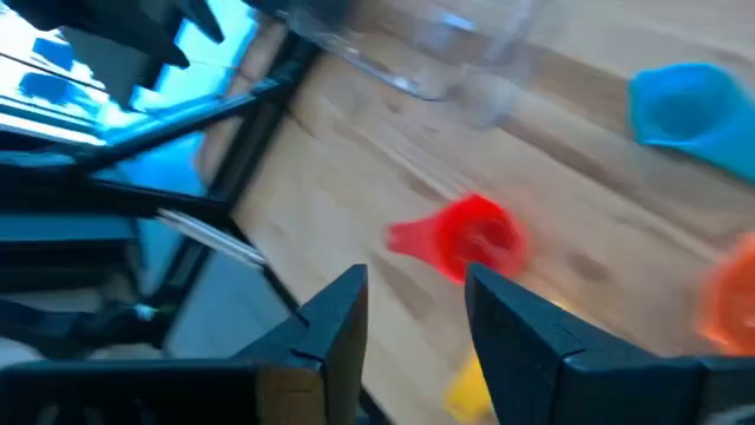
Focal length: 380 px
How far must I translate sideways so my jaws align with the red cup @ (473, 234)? right 7.3 centimetres
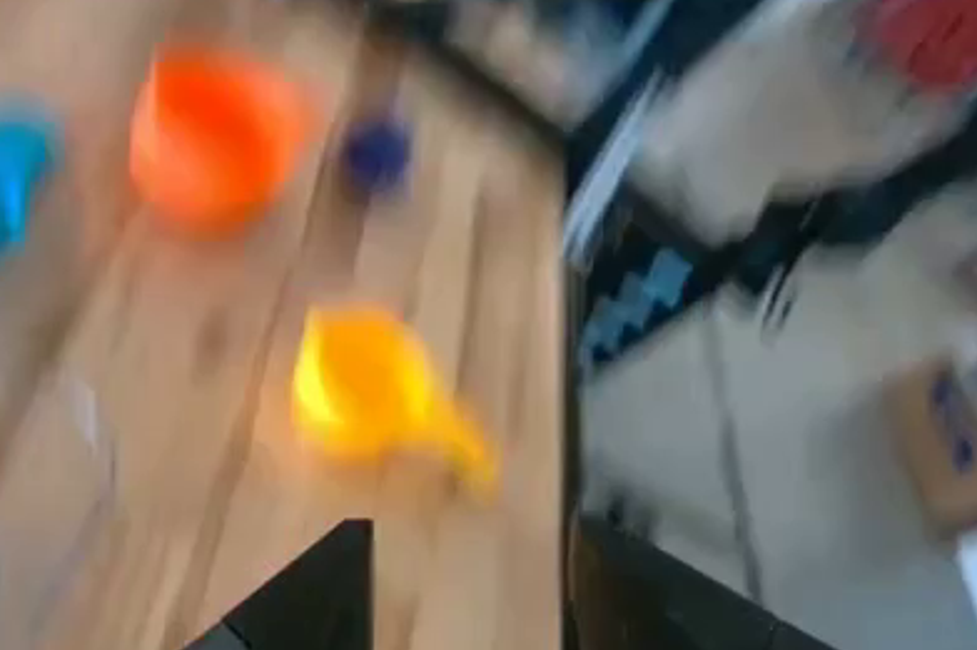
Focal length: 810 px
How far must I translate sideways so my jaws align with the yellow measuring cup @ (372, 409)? left 3.1 centimetres
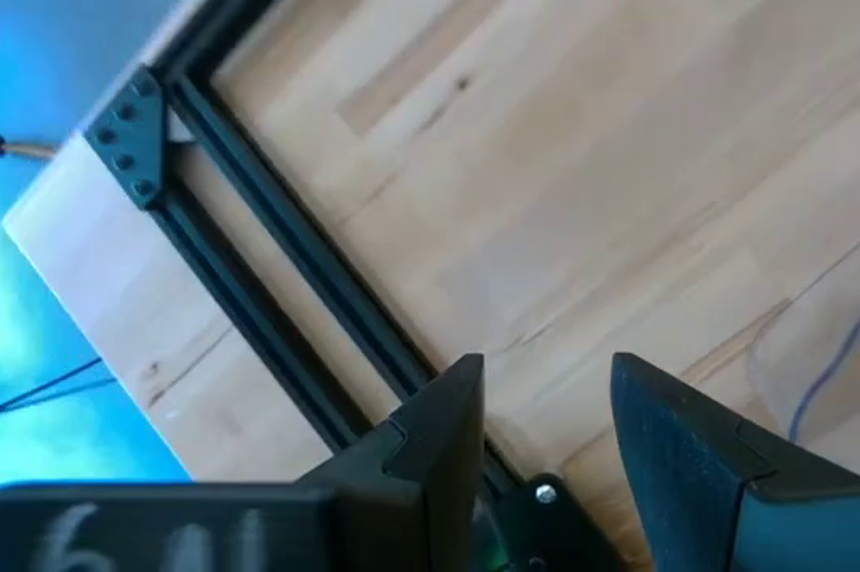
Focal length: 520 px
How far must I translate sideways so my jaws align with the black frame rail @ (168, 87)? left 20.9 centimetres
